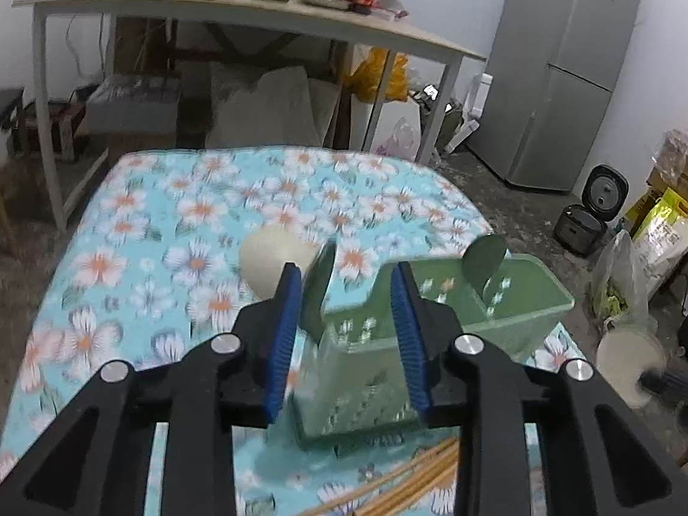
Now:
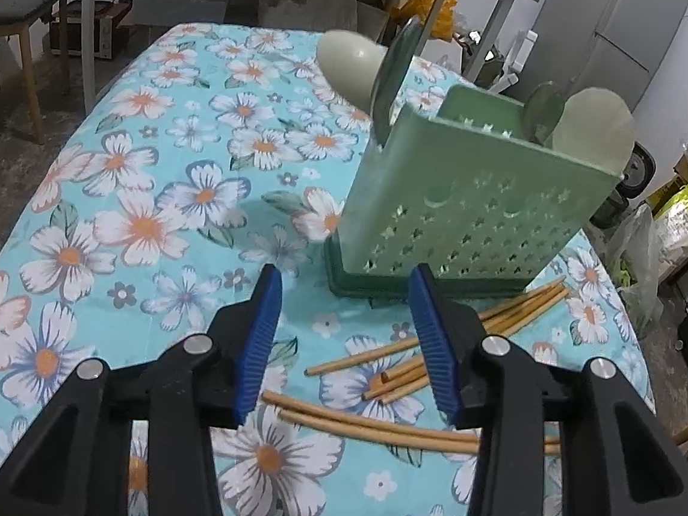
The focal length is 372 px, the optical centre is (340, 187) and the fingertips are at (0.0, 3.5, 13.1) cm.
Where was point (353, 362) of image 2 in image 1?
[326, 508]
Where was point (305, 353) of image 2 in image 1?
[282, 506]
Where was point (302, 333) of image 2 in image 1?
[277, 490]
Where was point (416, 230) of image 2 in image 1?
[363, 403]
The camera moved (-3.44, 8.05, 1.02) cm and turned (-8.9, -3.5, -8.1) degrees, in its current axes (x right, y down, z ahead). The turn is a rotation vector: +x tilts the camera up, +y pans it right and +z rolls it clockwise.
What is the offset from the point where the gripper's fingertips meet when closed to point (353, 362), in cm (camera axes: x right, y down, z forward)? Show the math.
Match in image 1: (326, 508)
Lens distortion: too large to triangulate
Estimated depth ~ 20.2 cm
Right of the camera ~ 0.8 cm
Down from the camera ~ 10.4 cm
From the fingertips = (right, down, depth) - fingertips = (0.8, 10.4, 20.2) - (0.0, 3.5, 13.1) = (0.8, 6.9, 7.1) cm
Would closing now pinch that exact spot? no
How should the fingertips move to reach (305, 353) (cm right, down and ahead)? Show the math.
Match in image 1: (282, 506)
Lens distortion: too large to triangulate
Estimated depth ~ 20.0 cm
Right of the camera ~ -2.1 cm
Down from the camera ~ 9.6 cm
From the fingertips = (right, down, depth) - fingertips = (-2.1, 9.6, 20.0) - (0.0, 3.5, 13.1) = (-2.1, 6.1, 6.9) cm
Would closing now pinch that exact spot? no
